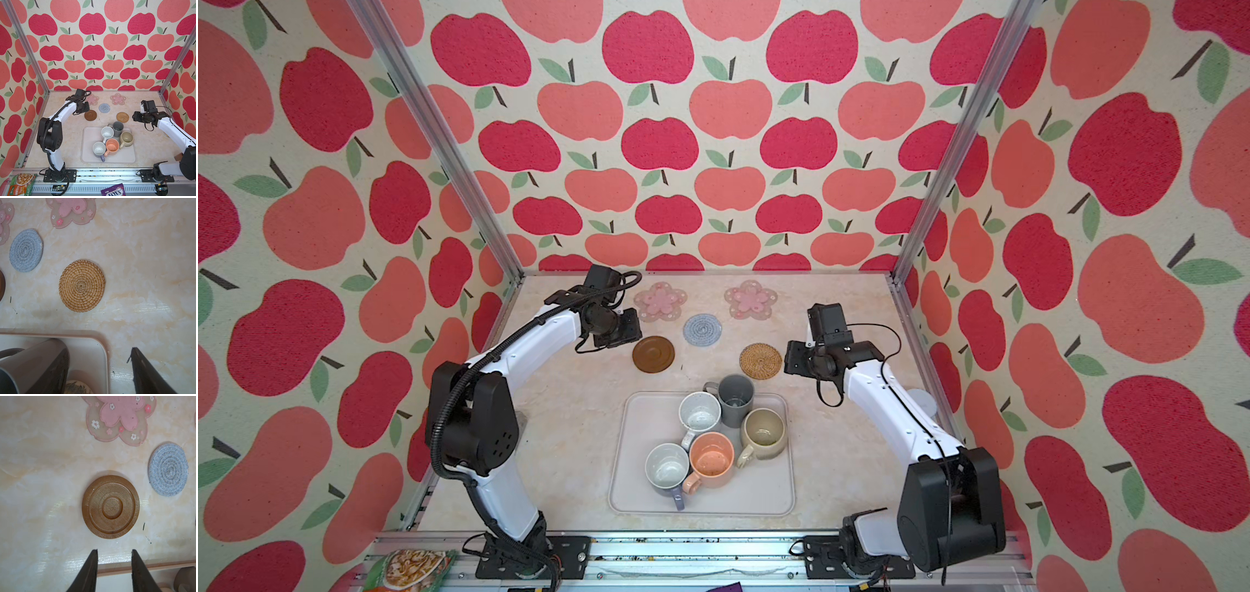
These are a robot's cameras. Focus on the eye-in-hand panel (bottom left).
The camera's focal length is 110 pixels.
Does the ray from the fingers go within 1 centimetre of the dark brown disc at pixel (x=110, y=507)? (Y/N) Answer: N
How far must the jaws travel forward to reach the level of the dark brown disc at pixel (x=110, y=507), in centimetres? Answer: Looks like 10.9 centimetres.
